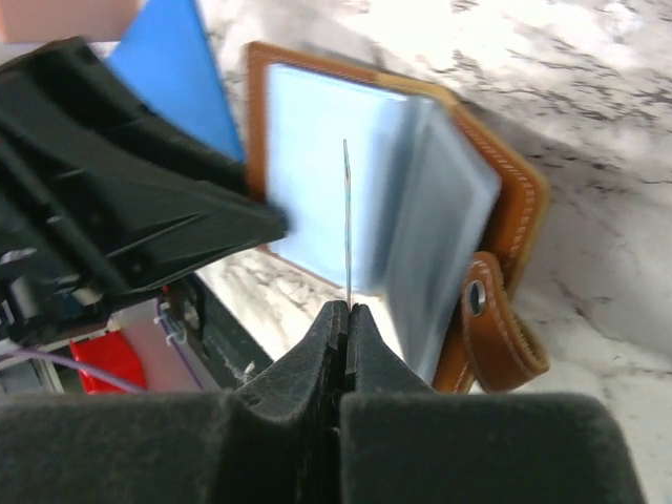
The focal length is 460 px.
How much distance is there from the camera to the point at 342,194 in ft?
0.63

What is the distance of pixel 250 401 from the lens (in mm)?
73

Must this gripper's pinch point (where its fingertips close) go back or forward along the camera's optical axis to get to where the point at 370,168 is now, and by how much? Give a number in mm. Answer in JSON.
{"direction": "forward", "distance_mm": 30}

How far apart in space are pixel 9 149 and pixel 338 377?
0.548ft

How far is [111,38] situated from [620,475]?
0.42m

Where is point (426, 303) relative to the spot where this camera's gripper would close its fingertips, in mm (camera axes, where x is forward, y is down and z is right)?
(12, -1, 28)

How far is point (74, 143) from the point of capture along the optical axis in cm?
18.7

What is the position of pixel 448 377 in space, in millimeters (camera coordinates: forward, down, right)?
(164, 46, 42)

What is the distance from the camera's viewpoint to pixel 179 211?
210 mm

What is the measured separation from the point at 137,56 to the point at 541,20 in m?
0.32

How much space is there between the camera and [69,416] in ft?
0.11

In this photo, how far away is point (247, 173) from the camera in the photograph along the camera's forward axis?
0.22 m

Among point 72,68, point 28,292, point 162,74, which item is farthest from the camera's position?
point 28,292

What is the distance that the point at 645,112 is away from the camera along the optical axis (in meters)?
0.12

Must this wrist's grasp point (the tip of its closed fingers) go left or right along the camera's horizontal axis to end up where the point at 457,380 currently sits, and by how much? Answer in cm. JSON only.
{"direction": "right", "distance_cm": 3.9}

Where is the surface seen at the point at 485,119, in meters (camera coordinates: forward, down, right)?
(0.154, -0.046, 0.052)

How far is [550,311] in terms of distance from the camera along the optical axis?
156 mm

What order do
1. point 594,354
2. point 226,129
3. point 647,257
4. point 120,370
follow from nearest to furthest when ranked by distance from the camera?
1. point 647,257
2. point 594,354
3. point 226,129
4. point 120,370

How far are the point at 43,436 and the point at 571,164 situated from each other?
14.4 centimetres

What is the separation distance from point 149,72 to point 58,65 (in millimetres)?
161

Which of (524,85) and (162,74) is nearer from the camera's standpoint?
(524,85)

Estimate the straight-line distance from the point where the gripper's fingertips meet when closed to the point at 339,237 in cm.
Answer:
6.2

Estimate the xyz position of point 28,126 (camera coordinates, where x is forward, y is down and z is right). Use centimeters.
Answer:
(17.8, -4.7, -11.5)

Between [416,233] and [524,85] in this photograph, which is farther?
[416,233]

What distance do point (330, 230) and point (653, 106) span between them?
13.0 centimetres

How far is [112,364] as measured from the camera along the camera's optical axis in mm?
811

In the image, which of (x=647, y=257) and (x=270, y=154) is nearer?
(x=647, y=257)
